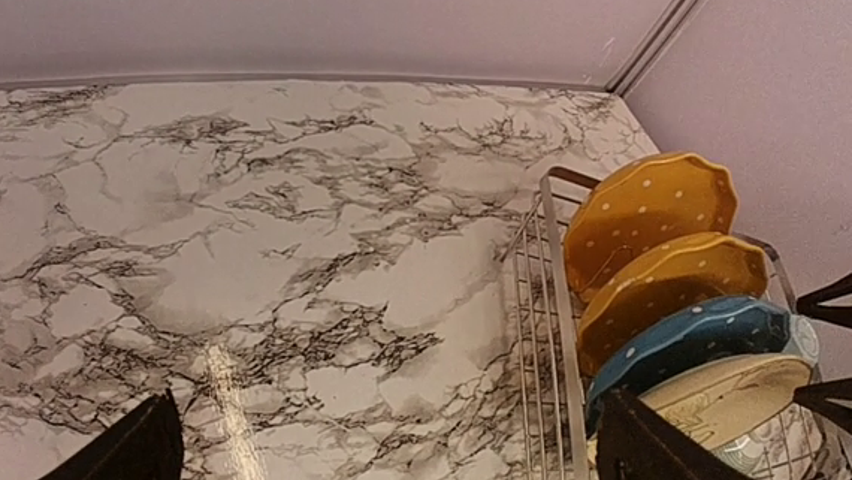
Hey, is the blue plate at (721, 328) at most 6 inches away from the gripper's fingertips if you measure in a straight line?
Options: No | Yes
No
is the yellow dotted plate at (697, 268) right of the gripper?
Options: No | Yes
Yes
